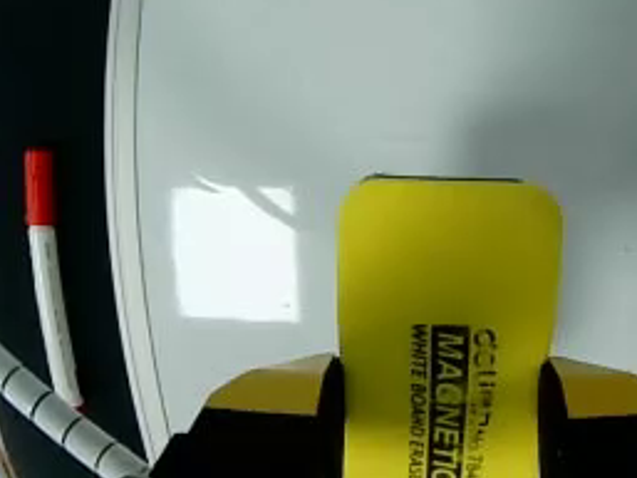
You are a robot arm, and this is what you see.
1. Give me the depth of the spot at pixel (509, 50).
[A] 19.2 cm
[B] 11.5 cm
A
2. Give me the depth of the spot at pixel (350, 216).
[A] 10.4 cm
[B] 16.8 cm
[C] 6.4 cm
A
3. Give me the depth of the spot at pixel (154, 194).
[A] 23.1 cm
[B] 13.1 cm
A
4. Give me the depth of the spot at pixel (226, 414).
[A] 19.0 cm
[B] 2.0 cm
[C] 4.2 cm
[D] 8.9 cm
D
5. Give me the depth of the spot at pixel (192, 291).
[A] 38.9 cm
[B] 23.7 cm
B
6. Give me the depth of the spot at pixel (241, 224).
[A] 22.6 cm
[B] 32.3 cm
A
